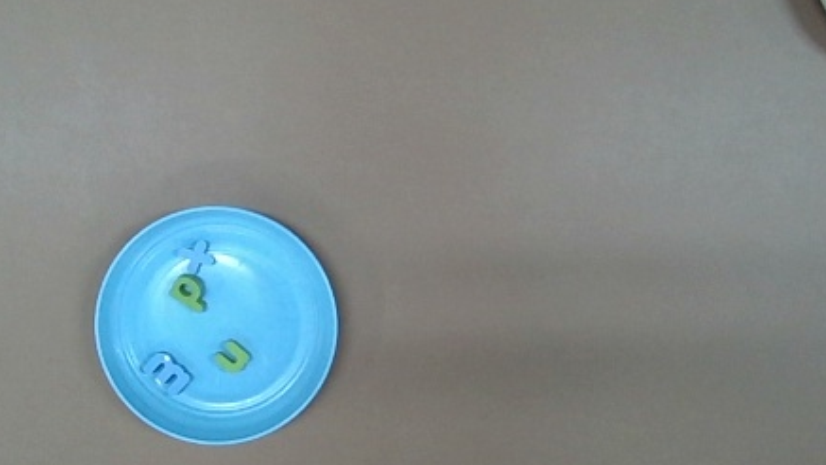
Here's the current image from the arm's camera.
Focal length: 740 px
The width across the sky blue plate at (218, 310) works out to 8 inches.
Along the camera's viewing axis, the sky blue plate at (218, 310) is 24 inches out.
